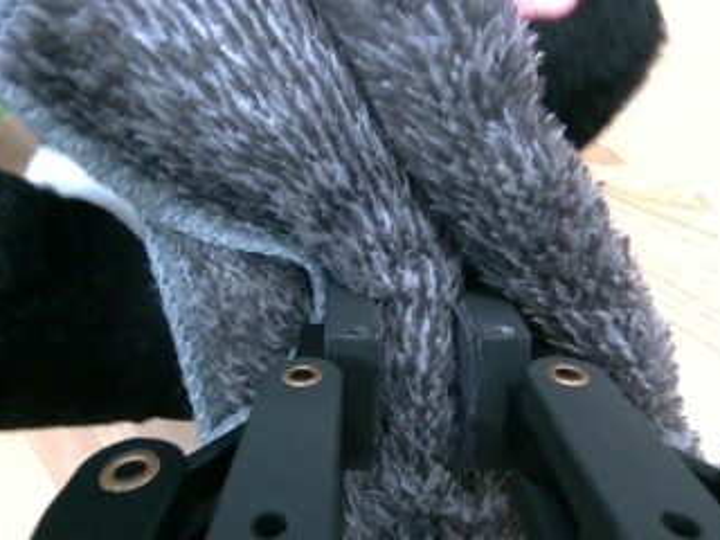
### depth of pixel (653,511)
Give it in cm.
4.7

### If you measured straight from pixel (583,255) to pixel (653,511) with a ruler, what would you get (cm)?
4.4

### How far is pixel (334,241) from where the picture was taken (cm)?
8.6

